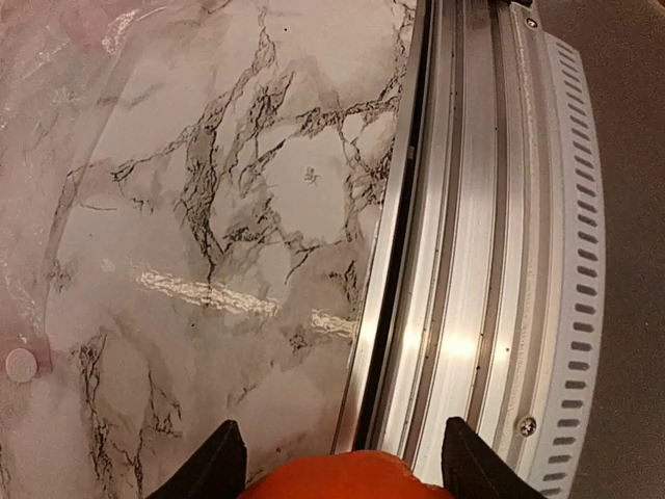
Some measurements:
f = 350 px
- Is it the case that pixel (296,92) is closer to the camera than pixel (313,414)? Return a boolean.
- False
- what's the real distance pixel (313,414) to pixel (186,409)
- The distance is about 5 centimetres.
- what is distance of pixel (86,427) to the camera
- It's 12 centimetres away.
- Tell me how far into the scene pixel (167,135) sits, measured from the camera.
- Its depth is about 15 centimetres.
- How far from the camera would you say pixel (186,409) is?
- Pixel (186,409) sits about 13 centimetres away.
